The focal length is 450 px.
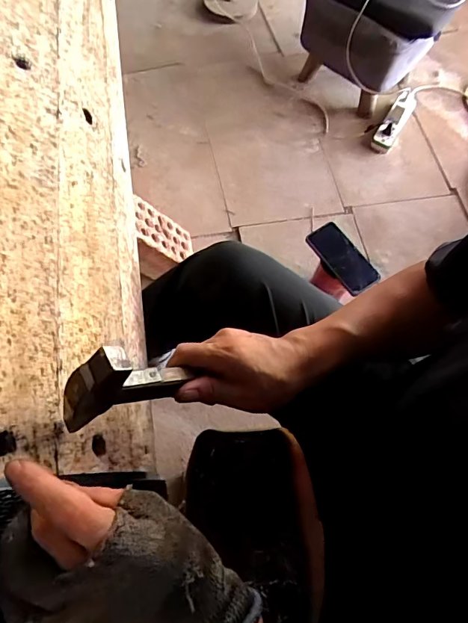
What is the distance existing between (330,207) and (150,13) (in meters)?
0.901

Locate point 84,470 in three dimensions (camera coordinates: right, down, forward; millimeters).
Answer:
(-118, 125, 350)

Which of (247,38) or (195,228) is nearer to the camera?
(195,228)

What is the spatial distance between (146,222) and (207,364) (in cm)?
57.0

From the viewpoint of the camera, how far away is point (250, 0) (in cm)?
152.0

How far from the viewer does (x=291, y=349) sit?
0.416 meters

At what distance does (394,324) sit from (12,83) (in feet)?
1.441

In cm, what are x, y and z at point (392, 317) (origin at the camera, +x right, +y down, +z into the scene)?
(15.6, 0.6, 44.0)

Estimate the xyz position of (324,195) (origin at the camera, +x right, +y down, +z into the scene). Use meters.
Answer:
(0.235, -0.301, 1.152)

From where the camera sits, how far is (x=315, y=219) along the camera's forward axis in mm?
1131

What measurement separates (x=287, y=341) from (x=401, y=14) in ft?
3.407

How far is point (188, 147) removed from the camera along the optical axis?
3.968 feet

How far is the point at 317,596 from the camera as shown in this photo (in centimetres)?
44.2

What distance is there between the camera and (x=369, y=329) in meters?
0.434

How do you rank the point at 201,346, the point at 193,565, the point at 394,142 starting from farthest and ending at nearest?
the point at 394,142 → the point at 201,346 → the point at 193,565

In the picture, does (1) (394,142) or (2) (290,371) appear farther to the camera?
(1) (394,142)

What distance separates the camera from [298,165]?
1.193 metres

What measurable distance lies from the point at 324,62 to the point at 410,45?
0.859 feet

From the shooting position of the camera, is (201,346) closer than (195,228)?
Yes

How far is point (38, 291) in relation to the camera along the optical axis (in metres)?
0.369

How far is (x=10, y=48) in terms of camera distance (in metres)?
0.445

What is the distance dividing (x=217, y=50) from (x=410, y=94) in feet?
1.896

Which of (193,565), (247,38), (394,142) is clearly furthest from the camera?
(247,38)
